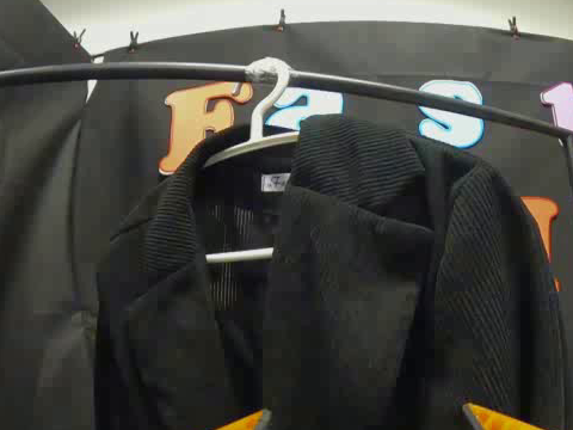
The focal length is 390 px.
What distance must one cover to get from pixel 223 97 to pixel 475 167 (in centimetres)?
98.5

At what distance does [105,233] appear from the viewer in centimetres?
103.4

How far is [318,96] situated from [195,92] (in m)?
0.380

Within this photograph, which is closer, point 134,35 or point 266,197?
point 266,197

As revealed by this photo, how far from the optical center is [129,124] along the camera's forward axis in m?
1.120

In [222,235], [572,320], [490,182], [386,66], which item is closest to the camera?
[490,182]

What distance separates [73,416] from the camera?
0.850 metres

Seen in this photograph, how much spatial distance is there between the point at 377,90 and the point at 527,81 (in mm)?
891

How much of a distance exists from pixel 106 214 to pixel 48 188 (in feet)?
0.775

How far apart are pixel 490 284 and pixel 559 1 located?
8.063ft

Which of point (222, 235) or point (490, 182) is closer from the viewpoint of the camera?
point (490, 182)

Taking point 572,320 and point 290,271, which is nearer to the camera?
point 290,271

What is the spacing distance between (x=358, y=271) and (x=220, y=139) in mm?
176

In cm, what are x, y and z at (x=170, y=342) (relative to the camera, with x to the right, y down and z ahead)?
(-8.5, 9.9, 24.8)

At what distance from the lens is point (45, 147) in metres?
1.024

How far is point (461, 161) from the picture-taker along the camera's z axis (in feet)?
0.702

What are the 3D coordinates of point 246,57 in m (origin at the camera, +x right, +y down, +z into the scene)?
(-0.144, -0.553, 1.106)

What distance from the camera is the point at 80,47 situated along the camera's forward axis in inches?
45.20

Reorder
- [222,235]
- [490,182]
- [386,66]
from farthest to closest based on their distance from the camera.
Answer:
[386,66] → [222,235] → [490,182]

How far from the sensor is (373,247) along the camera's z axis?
21.5cm

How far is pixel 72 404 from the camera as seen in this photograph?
862mm

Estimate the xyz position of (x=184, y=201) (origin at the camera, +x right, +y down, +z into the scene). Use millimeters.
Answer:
(-77, -12, 282)

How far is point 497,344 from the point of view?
0.165 meters
